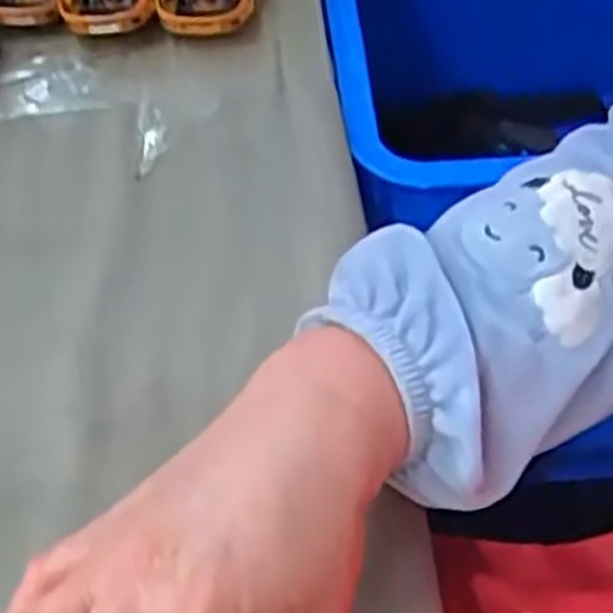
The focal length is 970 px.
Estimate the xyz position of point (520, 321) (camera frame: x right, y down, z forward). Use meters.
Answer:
(0.074, 0.005, 0.343)

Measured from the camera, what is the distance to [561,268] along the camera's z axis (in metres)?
0.351

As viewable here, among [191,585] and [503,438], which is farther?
[503,438]

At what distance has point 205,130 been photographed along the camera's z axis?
1.712 ft

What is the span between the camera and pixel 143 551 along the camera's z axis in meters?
0.289

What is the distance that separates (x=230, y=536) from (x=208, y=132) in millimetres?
287

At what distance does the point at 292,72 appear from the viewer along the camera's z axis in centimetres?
55.1

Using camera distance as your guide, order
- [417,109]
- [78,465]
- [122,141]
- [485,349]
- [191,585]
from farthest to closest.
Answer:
[417,109], [122,141], [78,465], [485,349], [191,585]

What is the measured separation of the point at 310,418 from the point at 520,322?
0.085m

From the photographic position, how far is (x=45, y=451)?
1.316 ft

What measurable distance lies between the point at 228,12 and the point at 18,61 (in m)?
0.127

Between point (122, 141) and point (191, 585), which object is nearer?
point (191, 585)

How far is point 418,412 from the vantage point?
325 millimetres

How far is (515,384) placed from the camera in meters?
0.337

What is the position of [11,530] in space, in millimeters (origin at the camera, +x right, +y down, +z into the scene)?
(-117, 89, 383)

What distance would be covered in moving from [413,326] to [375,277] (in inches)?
0.99

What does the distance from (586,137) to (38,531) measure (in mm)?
270

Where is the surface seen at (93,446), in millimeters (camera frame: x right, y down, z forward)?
(-89, 58, 403)

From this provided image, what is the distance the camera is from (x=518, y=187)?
38.3cm

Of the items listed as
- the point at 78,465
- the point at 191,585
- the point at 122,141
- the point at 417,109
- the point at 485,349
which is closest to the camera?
the point at 191,585

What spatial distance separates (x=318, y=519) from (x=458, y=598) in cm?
16.0

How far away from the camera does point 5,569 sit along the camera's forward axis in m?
0.373

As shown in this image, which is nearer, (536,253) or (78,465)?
(536,253)
